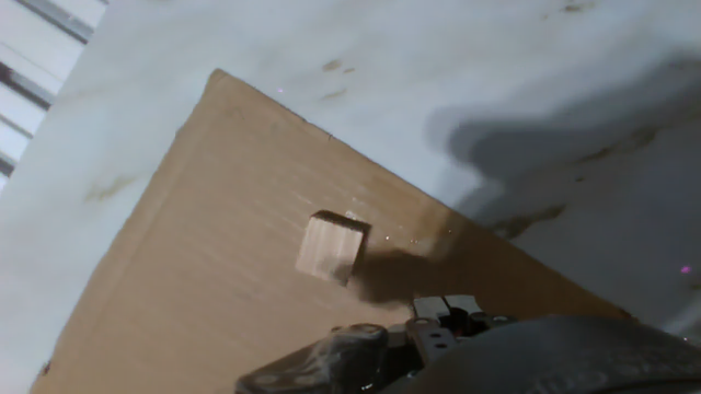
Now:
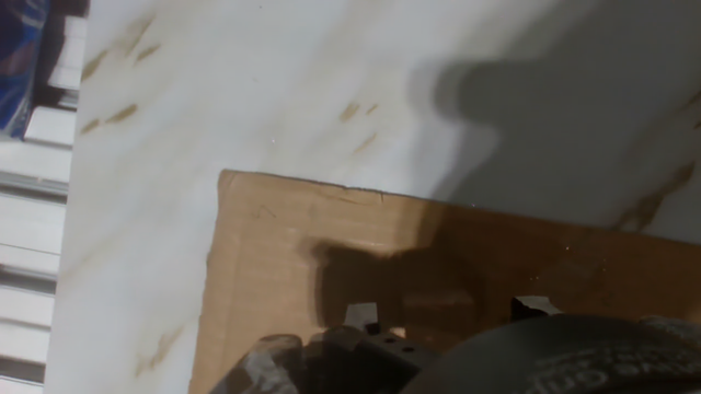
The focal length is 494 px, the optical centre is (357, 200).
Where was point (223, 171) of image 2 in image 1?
[217, 69]
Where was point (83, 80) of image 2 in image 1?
out of view
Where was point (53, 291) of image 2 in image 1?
[45, 109]
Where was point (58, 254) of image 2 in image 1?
[62, 81]
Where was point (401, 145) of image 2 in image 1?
[360, 106]
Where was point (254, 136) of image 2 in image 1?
[252, 53]
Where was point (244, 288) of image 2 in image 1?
[198, 165]
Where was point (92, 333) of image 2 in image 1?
[64, 153]
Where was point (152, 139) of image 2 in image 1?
[173, 23]
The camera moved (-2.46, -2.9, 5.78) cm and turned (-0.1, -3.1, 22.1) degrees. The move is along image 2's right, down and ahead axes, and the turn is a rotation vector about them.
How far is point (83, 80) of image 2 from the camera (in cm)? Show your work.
In image 1: out of view, so can't triangulate
Depth by eye: about 23.5 cm
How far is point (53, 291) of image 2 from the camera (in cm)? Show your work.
In image 1: (45, 109)
Lens distortion: small
With the camera's turn undone = (45, 109) rotated by (0.1, 3.1, -22.1) degrees = (70, 226)
Parallax in y = 226 - 291 = -65 px
Pixels from centre = 226 - 200 = 26 px
Depth = (focal length * move down - pixels from centre * move ahead) / parallax = (494 * (-2.9) - 26 * 5.78) / (-65) = (-1432.6 - 150.28) / (-65) = -1582.88 / (-65) = 24.4 cm
